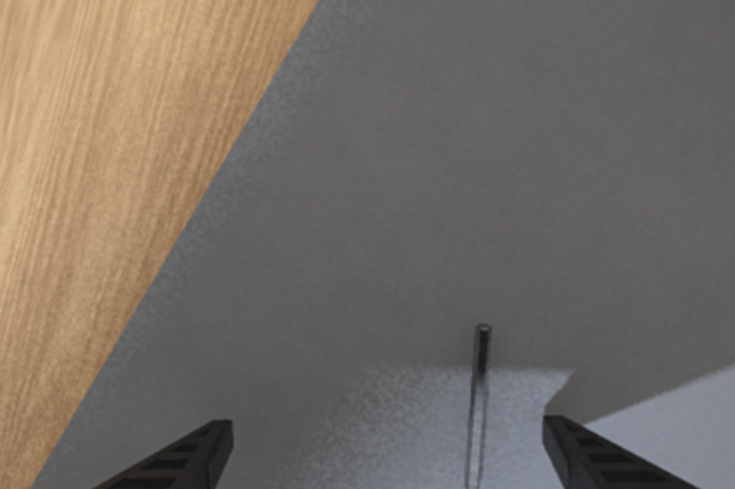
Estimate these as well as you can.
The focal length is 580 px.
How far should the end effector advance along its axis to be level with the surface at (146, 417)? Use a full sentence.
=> Along where the gripper points, the separation between its tips and the surface at (146, 417) is 0.7 cm.
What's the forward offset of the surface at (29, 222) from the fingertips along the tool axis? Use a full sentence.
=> Only counting the approach direction, the surface at (29, 222) is forward of the fingertip plane by 0.9 cm.
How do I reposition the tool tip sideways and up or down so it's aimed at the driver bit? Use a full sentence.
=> For a straight-on approach to the driver bit, shift the end effector 2.4 cm to the right and 0.7 cm up.
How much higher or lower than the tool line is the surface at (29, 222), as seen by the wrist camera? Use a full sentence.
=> In the eye-in-hand camera, the up/down gap between the gripper's aim and the surface at (29, 222) is 5.6 cm up.
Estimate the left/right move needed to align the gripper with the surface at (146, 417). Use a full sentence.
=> To line the gripper up with the surface at (146, 417), it needs to move 6.9 cm to the left.
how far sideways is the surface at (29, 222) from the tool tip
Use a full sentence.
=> In the left-right direction, the surface at (29, 222) is displaced from the claw by 9.8 cm to the left.
